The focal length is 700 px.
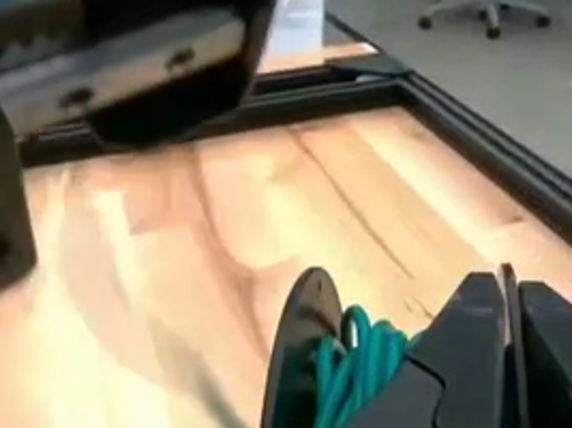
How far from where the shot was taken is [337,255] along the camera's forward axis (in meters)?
0.399

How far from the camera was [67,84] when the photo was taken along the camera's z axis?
0.132 m

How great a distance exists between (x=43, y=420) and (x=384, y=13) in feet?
12.059

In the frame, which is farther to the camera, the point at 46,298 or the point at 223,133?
the point at 223,133

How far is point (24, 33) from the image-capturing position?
4.91 inches

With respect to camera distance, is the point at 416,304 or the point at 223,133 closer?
the point at 416,304

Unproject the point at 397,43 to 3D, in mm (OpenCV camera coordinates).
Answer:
(539, -821, 3281)

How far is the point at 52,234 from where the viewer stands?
44.9cm

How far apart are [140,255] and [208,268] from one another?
0.043 m

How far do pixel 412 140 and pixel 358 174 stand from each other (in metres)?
0.069

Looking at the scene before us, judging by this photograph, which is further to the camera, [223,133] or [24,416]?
[223,133]

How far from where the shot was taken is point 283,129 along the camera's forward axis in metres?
0.559

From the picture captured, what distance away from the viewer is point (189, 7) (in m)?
0.140

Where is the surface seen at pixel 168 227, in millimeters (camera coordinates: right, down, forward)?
(-67, 8, 444)

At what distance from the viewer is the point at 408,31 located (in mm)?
3441

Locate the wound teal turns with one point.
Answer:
(356,375)

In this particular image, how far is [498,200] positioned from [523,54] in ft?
9.416

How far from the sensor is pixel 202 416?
30.6cm
